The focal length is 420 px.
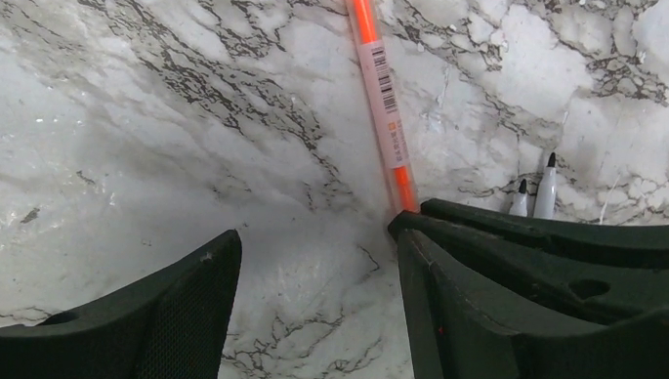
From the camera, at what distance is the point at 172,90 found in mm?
140

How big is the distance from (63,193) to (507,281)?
14.2 cm

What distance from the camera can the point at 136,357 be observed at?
0.072 m

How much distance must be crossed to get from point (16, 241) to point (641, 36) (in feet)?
0.943

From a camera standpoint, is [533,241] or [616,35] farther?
[616,35]

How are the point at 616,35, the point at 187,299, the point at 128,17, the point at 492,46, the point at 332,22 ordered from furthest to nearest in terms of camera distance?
1. the point at 616,35
2. the point at 492,46
3. the point at 332,22
4. the point at 128,17
5. the point at 187,299

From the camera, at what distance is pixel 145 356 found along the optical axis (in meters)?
0.075

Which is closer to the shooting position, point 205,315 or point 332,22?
point 205,315

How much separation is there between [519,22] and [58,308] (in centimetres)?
21.2

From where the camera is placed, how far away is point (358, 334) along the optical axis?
18.8 cm

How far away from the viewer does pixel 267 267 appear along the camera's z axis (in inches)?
6.52

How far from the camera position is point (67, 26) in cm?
12.6

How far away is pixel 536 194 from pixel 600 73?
2.71 inches

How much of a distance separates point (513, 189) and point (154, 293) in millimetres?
170

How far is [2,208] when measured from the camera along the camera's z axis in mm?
130

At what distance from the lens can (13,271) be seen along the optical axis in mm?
135

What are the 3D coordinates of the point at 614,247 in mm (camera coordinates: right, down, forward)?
(82, 17, 121)

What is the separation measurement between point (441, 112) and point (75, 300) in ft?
0.508

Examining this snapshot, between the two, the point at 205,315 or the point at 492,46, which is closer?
the point at 205,315

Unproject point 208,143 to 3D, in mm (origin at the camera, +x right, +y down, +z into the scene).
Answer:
(-44, -16, 148)

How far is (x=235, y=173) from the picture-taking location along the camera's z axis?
15.4cm

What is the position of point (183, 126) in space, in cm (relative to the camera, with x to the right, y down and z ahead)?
(-5.1, -2.1, 14.4)

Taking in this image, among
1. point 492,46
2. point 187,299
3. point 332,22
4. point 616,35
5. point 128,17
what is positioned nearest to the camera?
point 187,299
